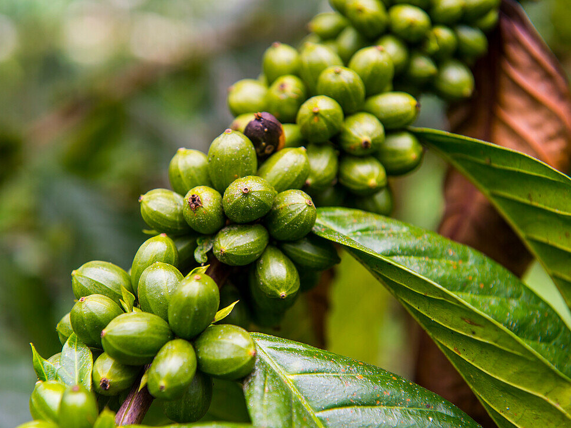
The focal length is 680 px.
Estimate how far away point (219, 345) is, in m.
0.136
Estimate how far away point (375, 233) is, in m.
0.163
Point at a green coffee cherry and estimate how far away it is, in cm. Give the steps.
Position in the image: (135, 338)
Edge pixels: (101, 344), (170, 330)
Size in the image = sqrt((170 - 101)**2 + (344 - 330)**2) = 70 px
Physical size ~ 1.4 cm
Depth = focal length * physical size / size in the image = 680 * 1.4 / 70 = 13.6 cm
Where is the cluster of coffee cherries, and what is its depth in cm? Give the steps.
Position in the image: (145, 340)
Edge pixels: (30, 398), (231, 307)
Size in the image = sqrt((231 - 30)**2 + (398 - 307)**2) = 221 px
Physical size ~ 4.5 cm
Depth = focal length * physical size / size in the image = 680 * 4.5 / 221 = 13.8 cm
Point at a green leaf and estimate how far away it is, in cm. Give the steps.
Position in the image: (75, 363)
Edge pixels: (72, 332), (78, 384)
Size in the image = sqrt((78 - 72)**2 + (384 - 332)**2) = 52 px
Physical size ~ 1.1 cm
Depth = focal length * physical size / size in the image = 680 * 1.1 / 52 = 14.4 cm
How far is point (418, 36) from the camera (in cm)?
19.0
